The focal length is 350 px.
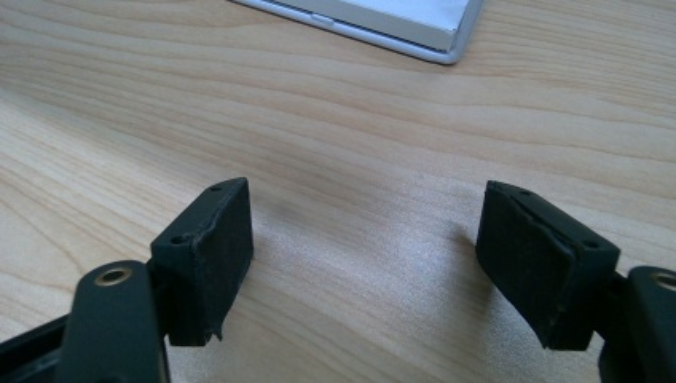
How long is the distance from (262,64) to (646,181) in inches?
5.74

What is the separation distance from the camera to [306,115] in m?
0.129

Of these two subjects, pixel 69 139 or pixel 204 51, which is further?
pixel 204 51

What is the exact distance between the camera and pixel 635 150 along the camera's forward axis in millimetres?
122

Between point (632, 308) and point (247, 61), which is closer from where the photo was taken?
point (632, 308)

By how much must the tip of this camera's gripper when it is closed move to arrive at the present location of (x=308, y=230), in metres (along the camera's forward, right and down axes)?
(-0.005, -0.018, 0.006)

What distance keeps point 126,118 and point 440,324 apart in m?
0.128

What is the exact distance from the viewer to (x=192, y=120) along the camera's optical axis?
0.418ft

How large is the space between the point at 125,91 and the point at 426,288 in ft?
0.432

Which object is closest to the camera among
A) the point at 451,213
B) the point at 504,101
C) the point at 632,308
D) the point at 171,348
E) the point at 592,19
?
the point at 632,308

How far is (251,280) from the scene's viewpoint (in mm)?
99

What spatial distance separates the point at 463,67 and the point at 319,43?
2.39 inches

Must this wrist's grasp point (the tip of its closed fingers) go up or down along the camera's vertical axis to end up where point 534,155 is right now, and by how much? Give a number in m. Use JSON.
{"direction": "up", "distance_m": 0.019}

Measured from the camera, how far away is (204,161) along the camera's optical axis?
0.119 m

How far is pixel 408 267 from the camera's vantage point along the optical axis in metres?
0.102

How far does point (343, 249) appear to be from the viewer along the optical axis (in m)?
0.104

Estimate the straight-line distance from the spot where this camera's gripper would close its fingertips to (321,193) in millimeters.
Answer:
15

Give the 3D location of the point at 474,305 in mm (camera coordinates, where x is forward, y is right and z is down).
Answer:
(96, 38, 32)

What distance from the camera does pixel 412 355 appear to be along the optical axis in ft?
0.296

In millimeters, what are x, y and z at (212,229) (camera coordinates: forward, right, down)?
(67, -24, 7)

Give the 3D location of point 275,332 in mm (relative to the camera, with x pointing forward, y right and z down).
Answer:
(93, -17, 38)

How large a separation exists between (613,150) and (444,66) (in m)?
0.068

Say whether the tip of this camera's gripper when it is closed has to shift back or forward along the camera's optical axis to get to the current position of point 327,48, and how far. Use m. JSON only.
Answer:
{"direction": "forward", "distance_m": 0.034}

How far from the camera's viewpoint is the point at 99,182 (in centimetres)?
11.5

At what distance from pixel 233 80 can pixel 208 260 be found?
0.307 ft

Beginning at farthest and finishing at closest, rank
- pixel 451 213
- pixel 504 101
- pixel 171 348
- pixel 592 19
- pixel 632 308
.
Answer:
pixel 592 19 → pixel 504 101 → pixel 451 213 → pixel 171 348 → pixel 632 308
